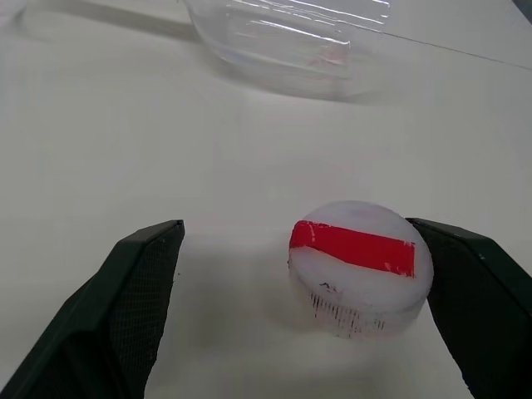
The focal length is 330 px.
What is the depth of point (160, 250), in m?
0.080
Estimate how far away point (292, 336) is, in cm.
9.6
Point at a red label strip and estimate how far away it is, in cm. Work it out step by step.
Position in the image: (377, 253)
Endpoints: (292, 234), (413, 260)
Size in pixels = sqrt((413 - 292)^2 + (260 - 234)^2) = 124 px
Actual size: about 3.0 cm
Distance from the camera = focal length * actual size / size in pixels = 330 * 3.0 / 124 = 8.0 cm
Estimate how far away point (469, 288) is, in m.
0.071
